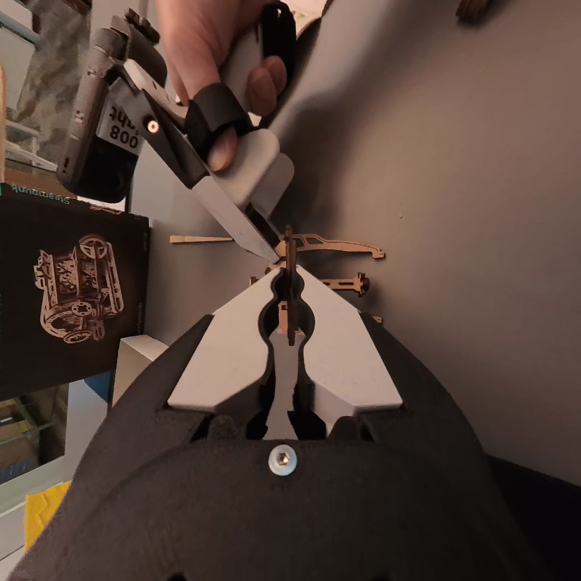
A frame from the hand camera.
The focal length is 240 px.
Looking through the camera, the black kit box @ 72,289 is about 262 millimeters away.
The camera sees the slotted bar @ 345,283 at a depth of 163 millimeters.
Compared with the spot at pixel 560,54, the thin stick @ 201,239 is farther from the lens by 141 millimeters.
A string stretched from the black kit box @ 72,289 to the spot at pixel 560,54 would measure 418 millimeters.
